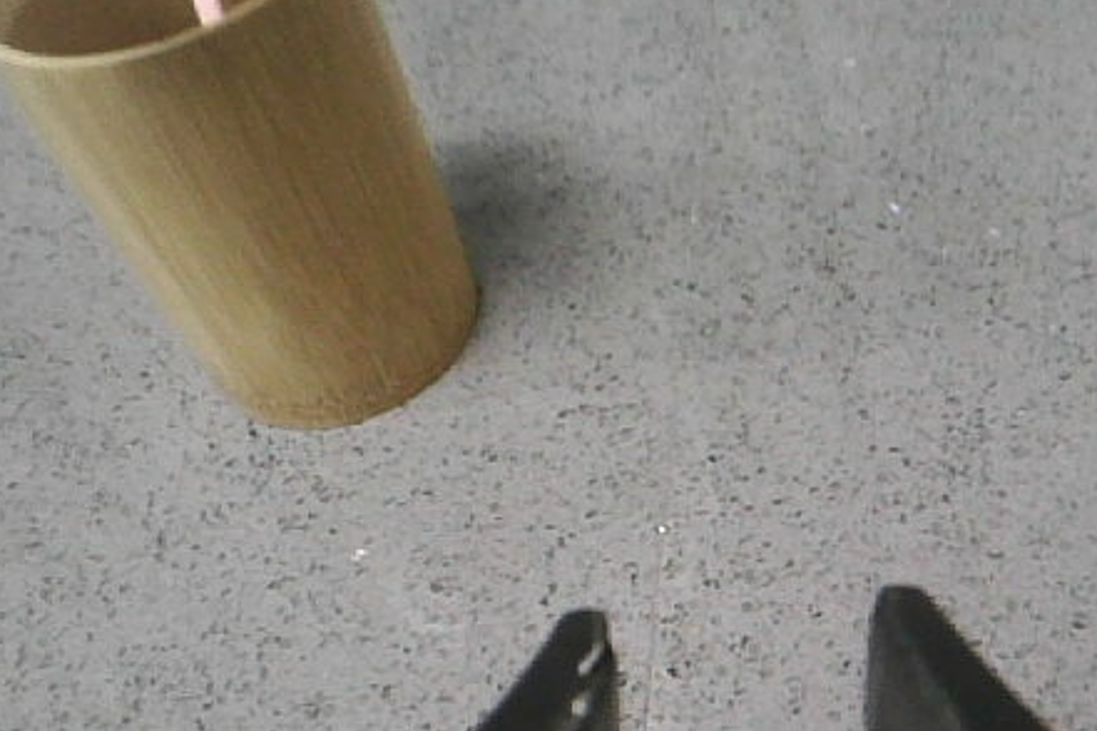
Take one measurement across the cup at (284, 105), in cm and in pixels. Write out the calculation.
Physical span ≈ 7.6 cm
Endpoints: (109, 230), (385, 35)
Apparent span = √((385 − 109)² + (230 − 35)²) = 338 px
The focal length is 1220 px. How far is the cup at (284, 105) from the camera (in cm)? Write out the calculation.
Depth = focal length × physical span / apparent span = 1220 × 7.6 / 338 = 27.4 cm
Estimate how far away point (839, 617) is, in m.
0.295
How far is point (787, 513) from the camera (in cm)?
31.4
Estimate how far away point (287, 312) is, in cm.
30.2
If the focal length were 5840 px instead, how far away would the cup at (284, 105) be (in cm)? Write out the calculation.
Depth = focal length × physical span / apparent span = 5840 × 7.6 / 338 = 131.3 cm
